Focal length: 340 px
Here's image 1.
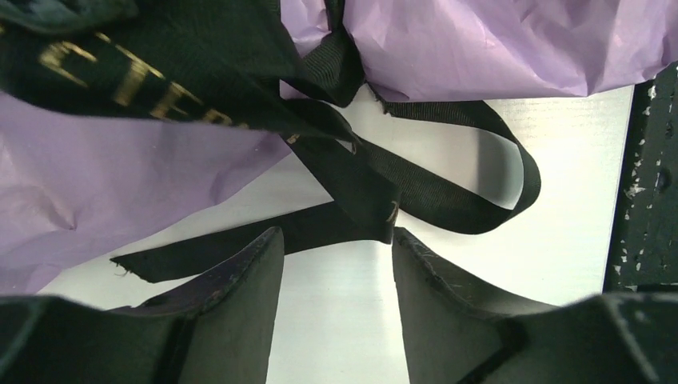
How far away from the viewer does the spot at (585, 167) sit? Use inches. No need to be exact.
6 inches
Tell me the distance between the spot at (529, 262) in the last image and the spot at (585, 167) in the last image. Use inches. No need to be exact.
2 inches
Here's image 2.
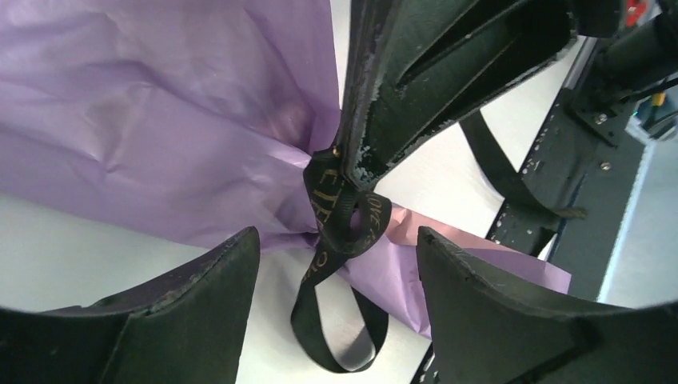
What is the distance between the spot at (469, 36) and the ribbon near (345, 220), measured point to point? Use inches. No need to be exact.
3 inches
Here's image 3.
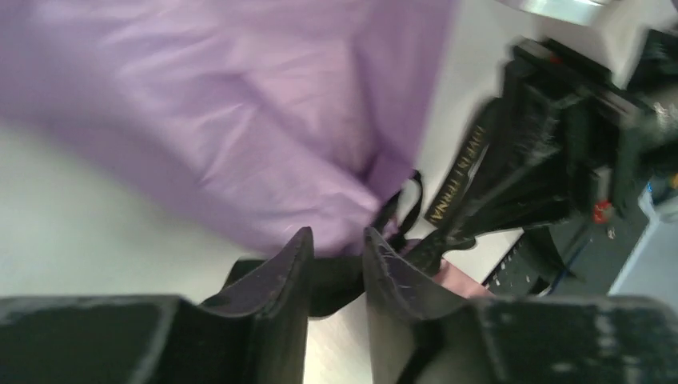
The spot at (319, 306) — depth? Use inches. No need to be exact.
8 inches
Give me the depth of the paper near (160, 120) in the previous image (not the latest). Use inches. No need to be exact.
7 inches
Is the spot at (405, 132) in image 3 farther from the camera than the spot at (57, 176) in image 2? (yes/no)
yes
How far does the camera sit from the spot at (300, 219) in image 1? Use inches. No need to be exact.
8 inches
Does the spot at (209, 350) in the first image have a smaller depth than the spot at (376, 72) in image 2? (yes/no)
yes
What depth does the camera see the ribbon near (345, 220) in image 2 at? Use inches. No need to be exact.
5 inches
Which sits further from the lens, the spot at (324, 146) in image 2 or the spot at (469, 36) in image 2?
the spot at (324, 146) in image 2
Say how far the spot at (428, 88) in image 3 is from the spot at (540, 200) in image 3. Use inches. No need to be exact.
4 inches
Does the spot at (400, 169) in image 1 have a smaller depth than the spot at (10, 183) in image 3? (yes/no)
yes
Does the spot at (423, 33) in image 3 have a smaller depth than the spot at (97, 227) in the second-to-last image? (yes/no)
yes
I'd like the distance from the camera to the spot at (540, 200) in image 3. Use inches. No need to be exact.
8 inches
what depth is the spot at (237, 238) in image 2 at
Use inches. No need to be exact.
5 inches
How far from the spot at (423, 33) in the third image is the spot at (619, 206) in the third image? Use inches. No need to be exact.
6 inches
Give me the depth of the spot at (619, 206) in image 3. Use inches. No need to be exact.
8 inches
